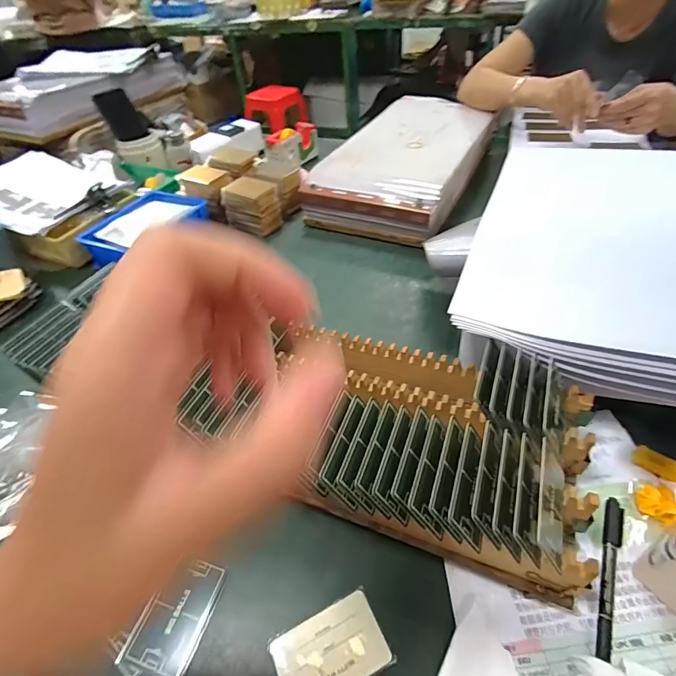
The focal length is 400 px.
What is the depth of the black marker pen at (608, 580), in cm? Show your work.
Edge pixels: (615, 498), (602, 660)
Real size parallel to the image plane ≈ 13.8 cm
Size in pixels = √((615 − 602)² + (660 − 498)²) = 163 px
Distance = focal length × real size / size in pixels = 400 × 13.8 / 163 = 33.9 cm
